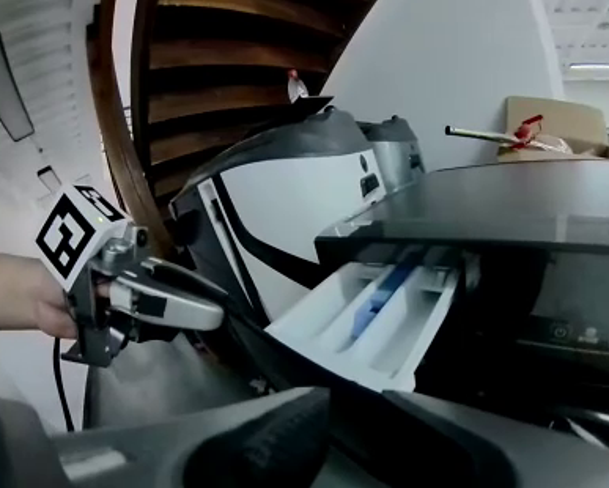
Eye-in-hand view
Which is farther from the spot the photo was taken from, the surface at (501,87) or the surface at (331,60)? the surface at (331,60)
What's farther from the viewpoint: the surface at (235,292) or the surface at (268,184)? the surface at (235,292)
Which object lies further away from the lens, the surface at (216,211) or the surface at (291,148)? the surface at (216,211)
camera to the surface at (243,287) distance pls 75.3cm
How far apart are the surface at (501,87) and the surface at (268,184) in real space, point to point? 149.7cm
